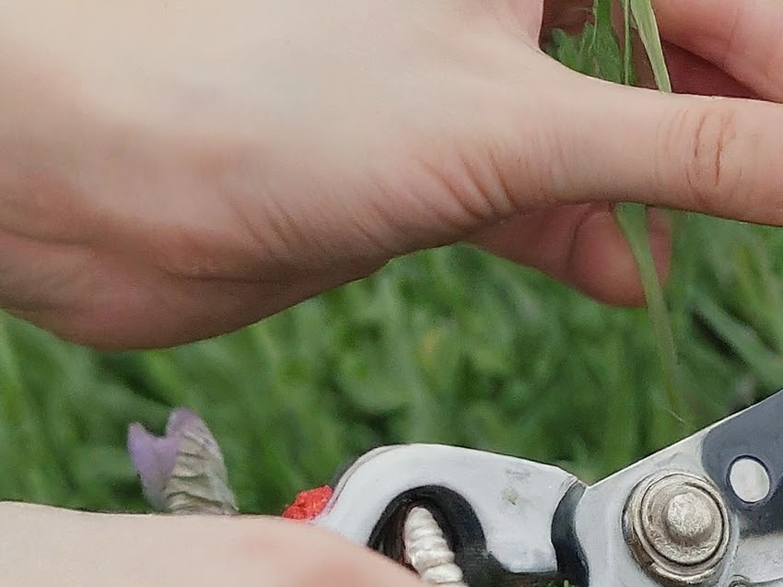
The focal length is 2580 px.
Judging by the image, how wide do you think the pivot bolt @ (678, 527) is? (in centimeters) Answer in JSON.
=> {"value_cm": 1.6}
